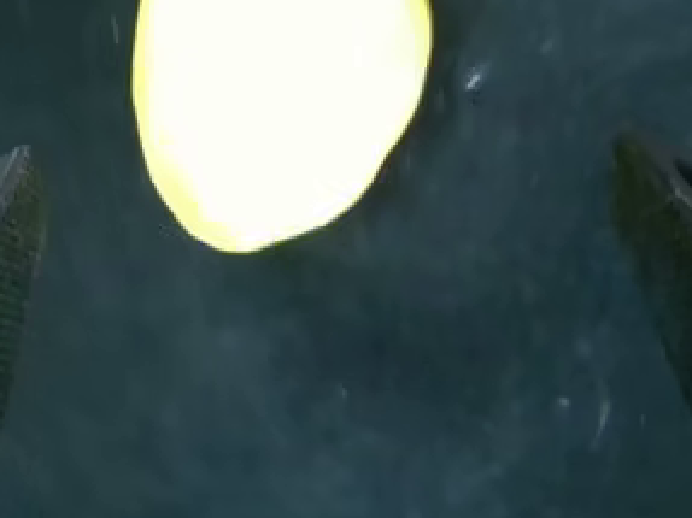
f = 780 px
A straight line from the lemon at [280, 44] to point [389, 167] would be 7.2 centimetres long.
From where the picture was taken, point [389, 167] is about 21.5 centimetres away.
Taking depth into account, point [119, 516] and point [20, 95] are 13.0 centimetres apart.
